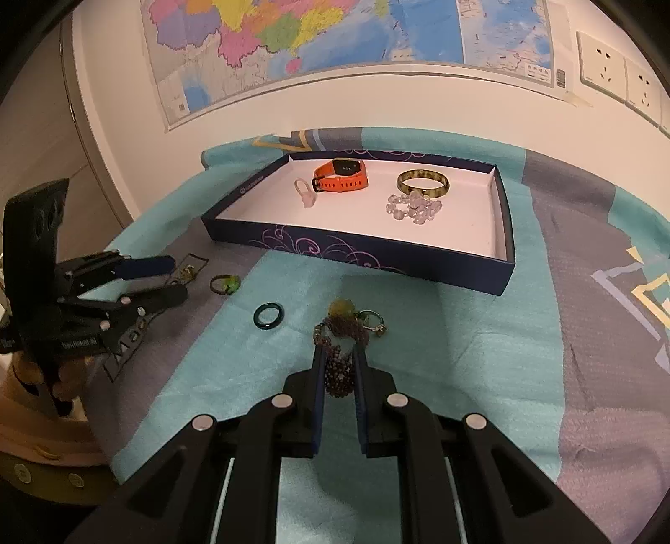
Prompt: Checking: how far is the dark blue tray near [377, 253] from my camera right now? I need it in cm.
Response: 18.0 cm.

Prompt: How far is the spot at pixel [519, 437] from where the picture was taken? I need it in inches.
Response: 3.6 in.

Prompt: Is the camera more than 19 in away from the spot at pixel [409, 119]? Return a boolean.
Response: False

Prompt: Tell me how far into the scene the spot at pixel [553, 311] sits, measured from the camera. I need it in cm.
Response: 13.7 cm.

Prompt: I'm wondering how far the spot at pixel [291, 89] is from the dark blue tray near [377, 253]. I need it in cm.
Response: 38.9 cm.

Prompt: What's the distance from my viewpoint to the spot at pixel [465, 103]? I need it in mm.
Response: 257 mm.

